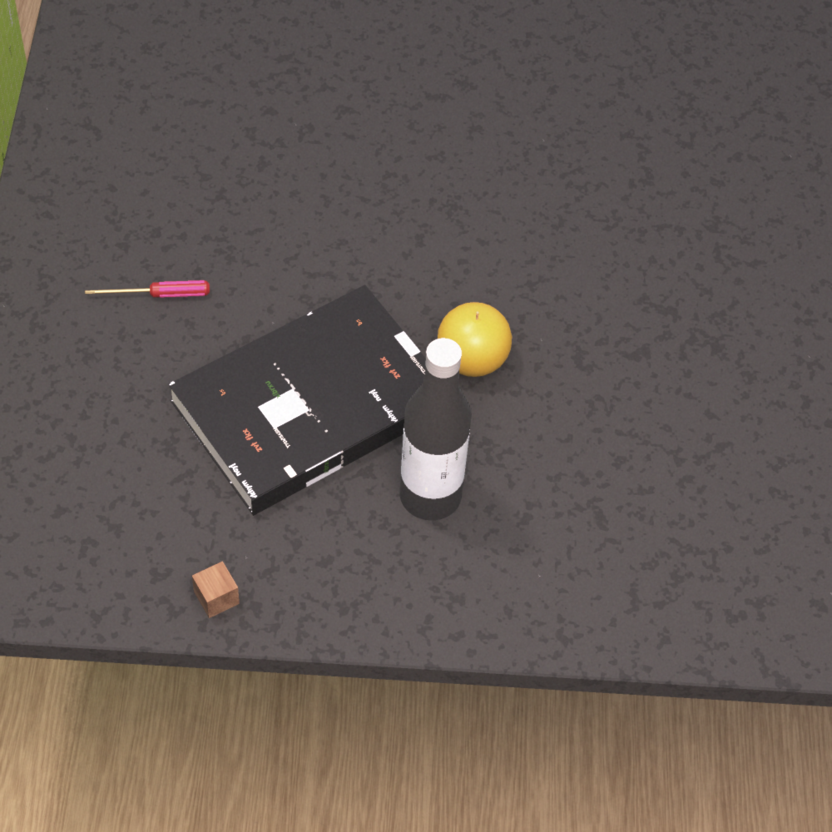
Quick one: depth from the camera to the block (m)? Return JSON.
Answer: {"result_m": 1.63}
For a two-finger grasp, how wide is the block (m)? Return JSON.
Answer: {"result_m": 0.04}
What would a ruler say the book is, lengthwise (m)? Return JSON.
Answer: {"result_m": 0.23}
